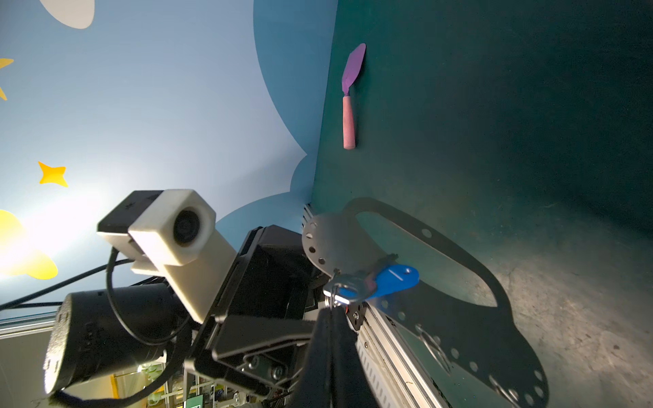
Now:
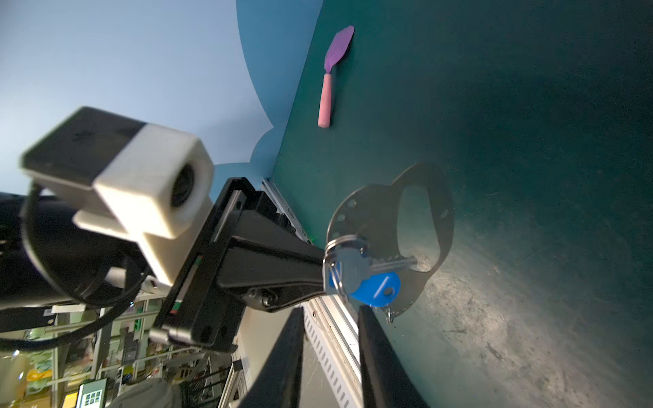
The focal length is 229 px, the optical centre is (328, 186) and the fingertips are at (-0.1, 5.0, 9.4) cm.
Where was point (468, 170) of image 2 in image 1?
[512, 178]
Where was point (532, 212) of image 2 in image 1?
[607, 226]
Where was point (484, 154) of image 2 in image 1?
[528, 158]
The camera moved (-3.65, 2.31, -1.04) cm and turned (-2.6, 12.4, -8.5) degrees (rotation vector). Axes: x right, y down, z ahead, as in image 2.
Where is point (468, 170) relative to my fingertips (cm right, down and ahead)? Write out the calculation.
Same point in image 1: (512, 178)
Lens distortion: small
Corrected for the turn = (512, 178) rotated by (2.6, -12.4, 8.5) degrees = (442, 190)
Disparity in x = 442 - 468 = -26 px
Pixels from centre = 442 - 328 = 114 px
Depth = (focal length * move right - pixels from centre * move ahead) / disparity = (229 * (-3.65) - 114 * (-1.04)) / (-26) = (-835.85 - (-118.56)) / (-26) = -717.29 / (-26) = 27.6 cm
Right of the camera = (x - centre x) * depth / focal length = (468 - 328) * 27.6 / 229 = 16.9 cm
Down from the camera = (y - centre y) * depth / focal length = (170 - 186) * 27.6 / 229 = -1.9 cm
From the fingertips = (right, down, depth) - fingertips = (16.9, -1.9, 27.6) - (-0.1, 5.0, 9.4) = (17.0, -6.9, 18.2) cm
Between the fingers? no
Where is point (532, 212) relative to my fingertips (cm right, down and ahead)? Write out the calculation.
Same point in image 1: (607, 226)
Lens distortion: small
Corrected for the turn = (607, 226) rotated by (2.6, -12.4, 8.5) degrees = (501, 238)
Disparity in x = 501 - 532 = -31 px
Pixels from centre = 501 - 328 = 173 px
Depth = (focal length * move right - pixels from centre * move ahead) / disparity = (229 * (-3.65) - 173 * (-1.04)) / (-31) = (-835.85 - (-179.92)) / (-31) = -655.93 / (-31) = 21.2 cm
Right of the camera = (x - centre x) * depth / focal length = (532 - 328) * 21.2 / 229 = 18.9 cm
Down from the camera = (y - centre y) * depth / focal length = (212 - 186) * 21.2 / 229 = 2.4 cm
From the fingertips = (right, down, depth) - fingertips = (18.9, 2.4, 21.2) - (-0.1, 5.0, 9.4) = (19.0, -2.6, 11.8) cm
Between the fingers? no
